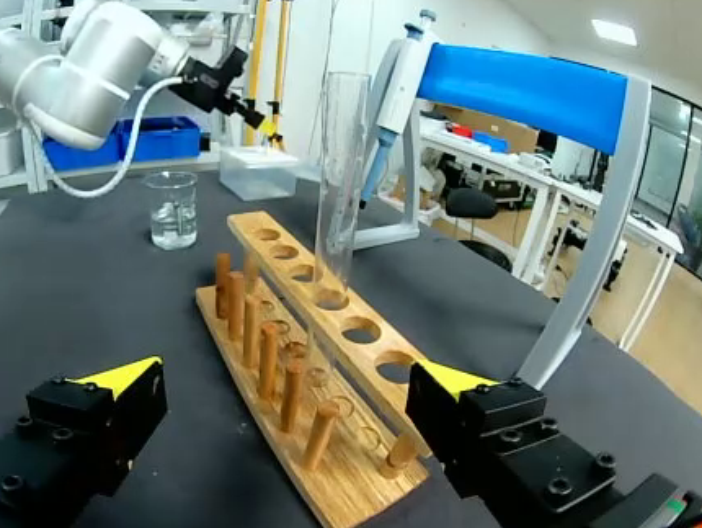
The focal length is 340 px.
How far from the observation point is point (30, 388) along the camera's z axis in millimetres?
164

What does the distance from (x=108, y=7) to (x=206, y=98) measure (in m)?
0.22

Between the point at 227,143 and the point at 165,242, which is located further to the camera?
the point at 227,143

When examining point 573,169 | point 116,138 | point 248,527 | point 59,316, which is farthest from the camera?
point 573,169

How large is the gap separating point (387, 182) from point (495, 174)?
44.89 inches

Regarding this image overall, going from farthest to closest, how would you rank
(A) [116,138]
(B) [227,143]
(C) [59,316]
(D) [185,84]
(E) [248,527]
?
(B) [227,143]
(A) [116,138]
(D) [185,84]
(C) [59,316]
(E) [248,527]

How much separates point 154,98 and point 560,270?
329.5 centimetres

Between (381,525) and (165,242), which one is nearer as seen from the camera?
(381,525)

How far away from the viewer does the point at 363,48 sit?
8.166ft

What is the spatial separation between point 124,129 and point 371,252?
6.221 feet

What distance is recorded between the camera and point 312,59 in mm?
2276

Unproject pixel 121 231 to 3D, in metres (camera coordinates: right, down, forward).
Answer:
(-0.310, -0.042, 0.393)

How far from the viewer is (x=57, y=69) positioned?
22.2 cm

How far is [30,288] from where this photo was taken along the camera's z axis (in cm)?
25.0

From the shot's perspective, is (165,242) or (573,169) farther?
(573,169)

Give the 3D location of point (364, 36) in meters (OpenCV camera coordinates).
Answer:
(0.194, -1.879, 2.441)

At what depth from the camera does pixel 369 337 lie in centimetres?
30.9

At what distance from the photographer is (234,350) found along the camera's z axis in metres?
0.25

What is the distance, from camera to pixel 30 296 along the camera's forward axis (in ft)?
0.79

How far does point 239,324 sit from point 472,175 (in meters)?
3.29

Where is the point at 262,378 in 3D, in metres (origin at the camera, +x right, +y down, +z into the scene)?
(-0.054, 0.073, 0.203)

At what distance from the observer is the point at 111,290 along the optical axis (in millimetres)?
290

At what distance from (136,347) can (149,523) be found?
155 mm
